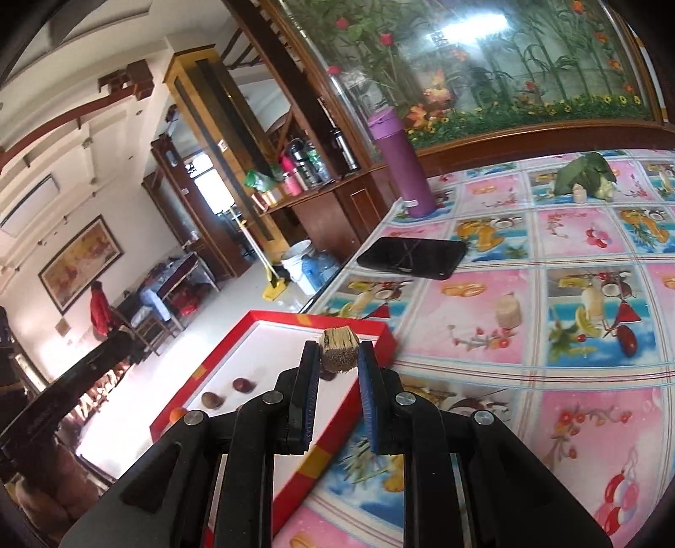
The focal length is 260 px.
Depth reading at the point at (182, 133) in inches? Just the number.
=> 118.6
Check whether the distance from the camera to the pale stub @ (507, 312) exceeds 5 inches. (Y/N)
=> Y
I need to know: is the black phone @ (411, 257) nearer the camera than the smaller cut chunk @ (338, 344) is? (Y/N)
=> N
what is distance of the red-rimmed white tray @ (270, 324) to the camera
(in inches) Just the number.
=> 15.3
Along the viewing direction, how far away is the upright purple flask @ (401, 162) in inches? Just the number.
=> 17.2
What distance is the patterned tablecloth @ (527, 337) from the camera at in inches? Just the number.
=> 7.1
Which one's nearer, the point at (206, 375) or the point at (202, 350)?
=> point at (206, 375)
